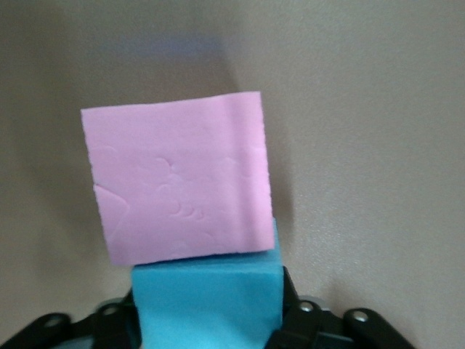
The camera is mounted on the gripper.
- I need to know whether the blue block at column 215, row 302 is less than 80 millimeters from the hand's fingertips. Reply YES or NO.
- YES
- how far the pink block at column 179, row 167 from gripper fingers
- roughly 3.5 inches
